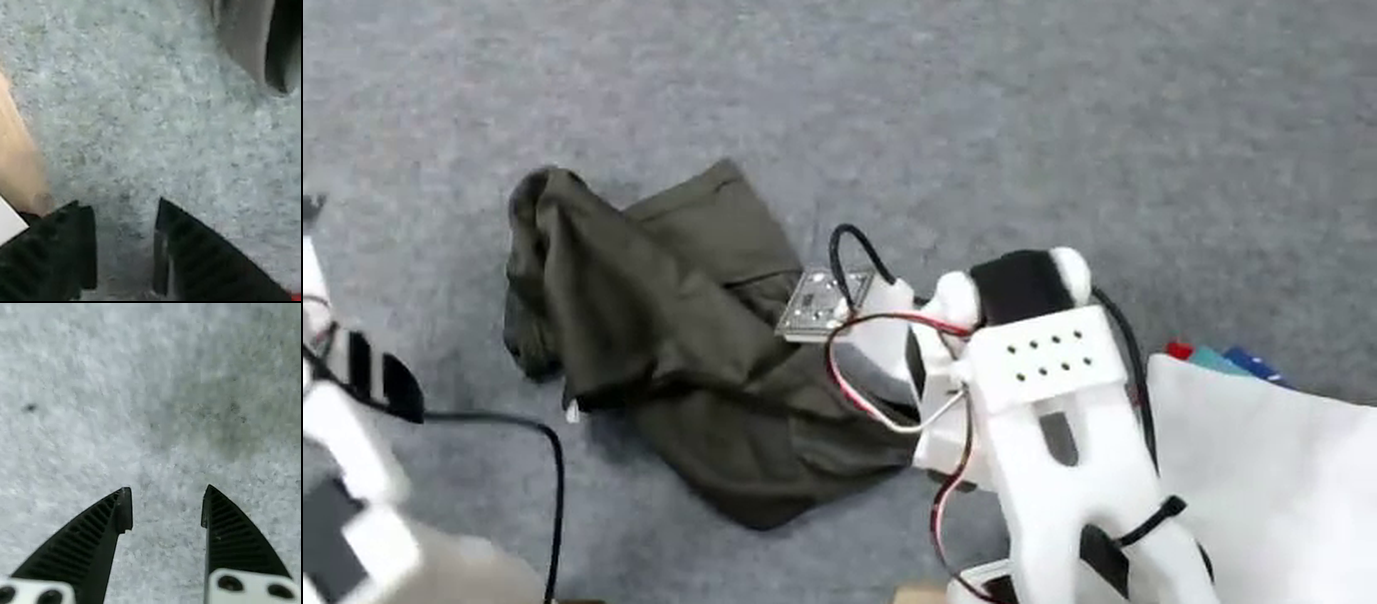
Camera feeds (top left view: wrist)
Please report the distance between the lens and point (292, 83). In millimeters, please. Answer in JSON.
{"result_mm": 166}
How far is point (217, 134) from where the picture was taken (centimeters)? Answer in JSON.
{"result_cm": 19.0}
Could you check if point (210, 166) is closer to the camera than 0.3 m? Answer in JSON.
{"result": true}
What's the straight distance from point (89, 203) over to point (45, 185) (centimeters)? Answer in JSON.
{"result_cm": 1.6}
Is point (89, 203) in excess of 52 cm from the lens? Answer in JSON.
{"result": false}
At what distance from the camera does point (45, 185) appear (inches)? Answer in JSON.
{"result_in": 8.3}
